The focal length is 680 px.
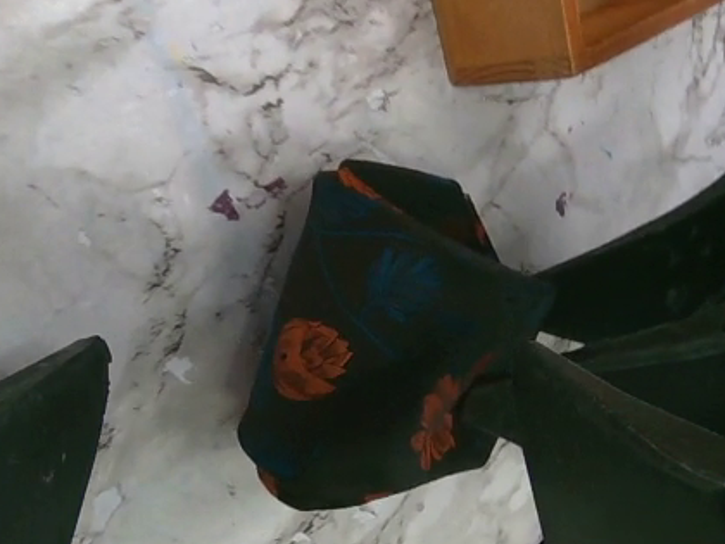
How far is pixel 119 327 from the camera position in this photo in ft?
0.56

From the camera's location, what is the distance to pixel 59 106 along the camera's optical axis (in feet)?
0.51

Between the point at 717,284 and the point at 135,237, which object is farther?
the point at 717,284

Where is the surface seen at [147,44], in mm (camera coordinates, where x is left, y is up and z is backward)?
(53, 56, -165)

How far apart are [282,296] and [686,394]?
0.346 ft

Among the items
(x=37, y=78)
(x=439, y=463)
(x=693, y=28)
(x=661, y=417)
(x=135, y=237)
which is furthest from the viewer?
(x=693, y=28)

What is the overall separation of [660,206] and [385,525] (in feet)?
0.66

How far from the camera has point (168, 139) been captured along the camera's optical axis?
172mm

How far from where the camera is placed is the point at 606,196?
11.77 inches

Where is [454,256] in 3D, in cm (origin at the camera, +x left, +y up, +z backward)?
(-2.2, 0.4, -16.5)

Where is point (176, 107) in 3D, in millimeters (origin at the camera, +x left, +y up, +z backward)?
(48, 42, -172)

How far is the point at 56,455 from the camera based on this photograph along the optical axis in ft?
0.39

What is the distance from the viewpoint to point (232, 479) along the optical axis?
7.90 inches

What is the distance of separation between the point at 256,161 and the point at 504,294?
0.08 metres

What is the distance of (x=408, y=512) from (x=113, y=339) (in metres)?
0.13

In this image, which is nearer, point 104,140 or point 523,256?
point 104,140

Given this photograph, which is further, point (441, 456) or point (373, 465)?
point (441, 456)

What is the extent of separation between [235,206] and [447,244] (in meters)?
0.06

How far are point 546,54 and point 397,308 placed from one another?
0.296 ft

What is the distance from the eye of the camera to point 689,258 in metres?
0.22

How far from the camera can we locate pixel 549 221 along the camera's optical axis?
0.28 meters

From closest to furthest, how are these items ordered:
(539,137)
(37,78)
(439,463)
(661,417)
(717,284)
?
(661,417)
(37,78)
(439,463)
(717,284)
(539,137)

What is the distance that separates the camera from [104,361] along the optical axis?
0.476 ft
